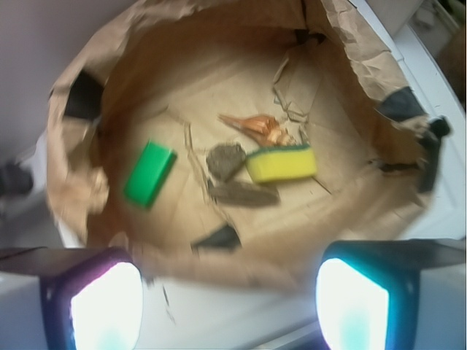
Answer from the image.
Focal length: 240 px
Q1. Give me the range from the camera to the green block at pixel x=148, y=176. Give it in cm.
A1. 23.3cm.

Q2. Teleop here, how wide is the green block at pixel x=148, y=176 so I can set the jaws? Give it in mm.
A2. 32mm.

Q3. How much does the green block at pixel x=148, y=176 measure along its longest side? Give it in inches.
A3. 2.4in.

